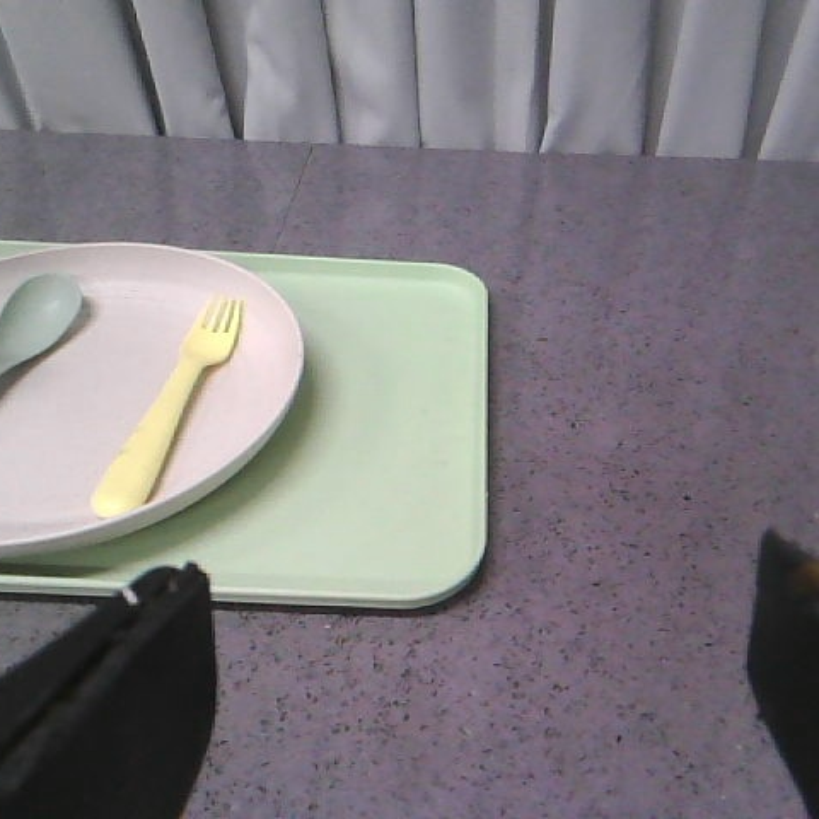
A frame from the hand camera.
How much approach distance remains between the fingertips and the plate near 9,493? 23.4 centimetres.
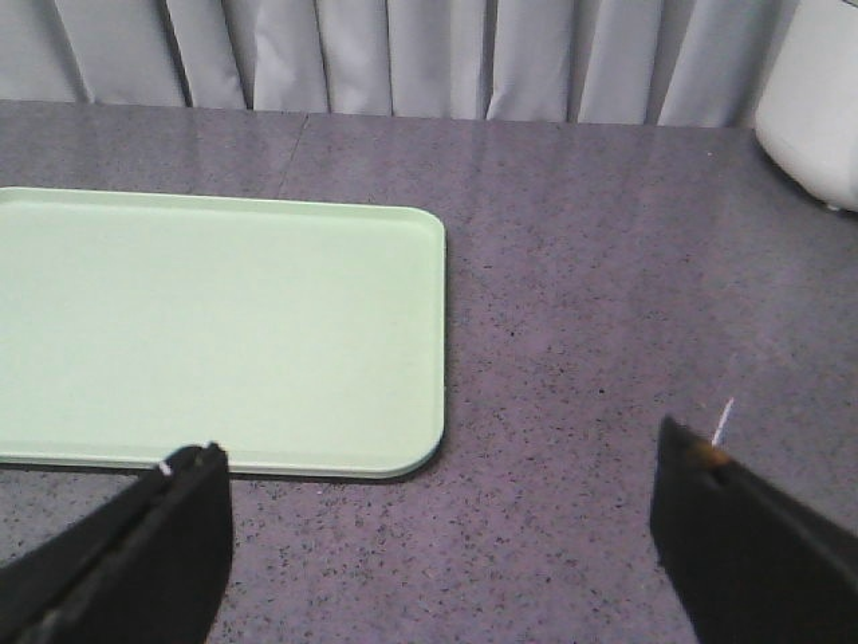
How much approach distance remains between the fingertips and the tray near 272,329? 29.3 centimetres.
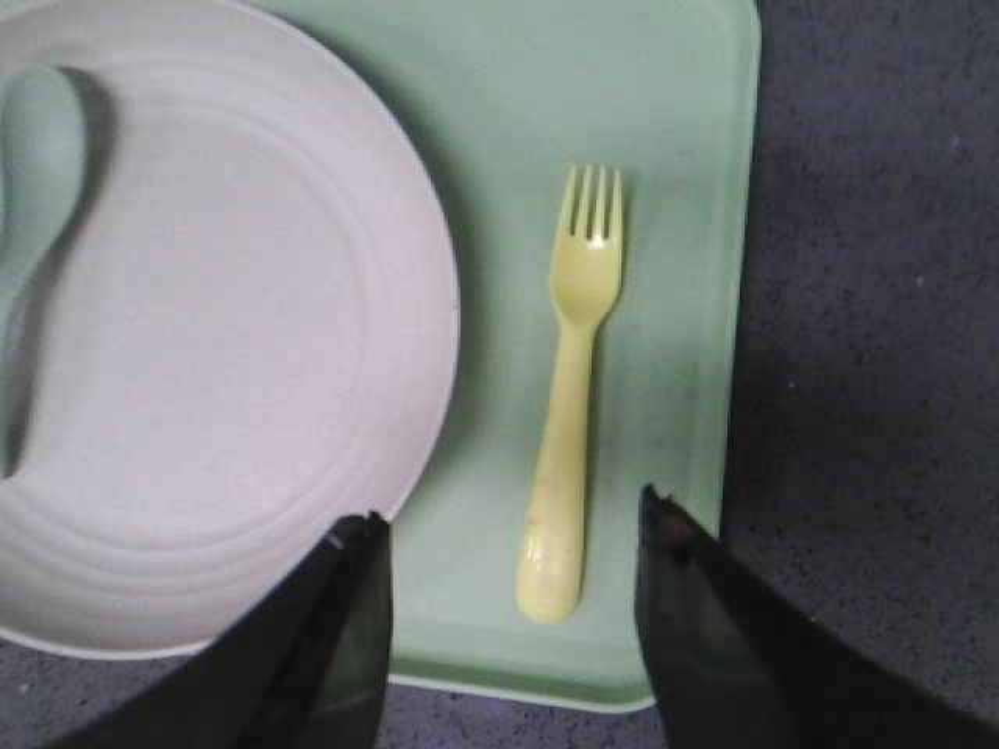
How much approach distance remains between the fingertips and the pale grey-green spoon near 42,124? 18.4 centimetres.
